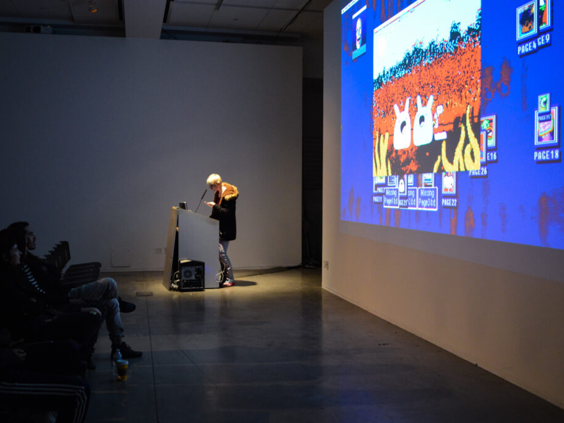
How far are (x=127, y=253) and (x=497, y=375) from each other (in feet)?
23.2

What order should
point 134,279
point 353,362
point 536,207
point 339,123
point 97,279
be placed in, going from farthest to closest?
point 134,279 → point 339,123 → point 97,279 → point 353,362 → point 536,207

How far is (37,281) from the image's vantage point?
14.3ft

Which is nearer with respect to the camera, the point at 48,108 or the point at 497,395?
the point at 497,395

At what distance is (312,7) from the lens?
9150 mm

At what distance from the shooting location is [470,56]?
446 centimetres

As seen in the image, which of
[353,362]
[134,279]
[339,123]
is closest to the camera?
[353,362]

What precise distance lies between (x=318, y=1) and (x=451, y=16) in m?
4.47

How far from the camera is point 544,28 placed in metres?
3.64

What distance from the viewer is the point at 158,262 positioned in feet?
32.9

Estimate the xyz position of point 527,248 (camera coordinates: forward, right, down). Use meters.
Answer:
(3.82, 1.62, 0.25)

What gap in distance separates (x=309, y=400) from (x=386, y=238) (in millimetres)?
2661

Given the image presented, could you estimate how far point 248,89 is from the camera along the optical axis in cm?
1034

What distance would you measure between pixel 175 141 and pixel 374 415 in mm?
7434

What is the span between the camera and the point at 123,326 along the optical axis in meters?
5.82

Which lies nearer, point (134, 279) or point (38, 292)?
point (38, 292)

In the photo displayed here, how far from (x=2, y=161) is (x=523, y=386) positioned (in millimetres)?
8504

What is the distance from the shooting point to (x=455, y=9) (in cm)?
468

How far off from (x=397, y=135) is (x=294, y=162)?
4.98 meters

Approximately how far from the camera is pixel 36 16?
31.4 ft

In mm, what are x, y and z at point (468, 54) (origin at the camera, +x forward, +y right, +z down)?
(4497, 1442, -1218)

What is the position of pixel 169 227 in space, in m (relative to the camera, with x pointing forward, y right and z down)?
(8.33, -1.60, 0.22)
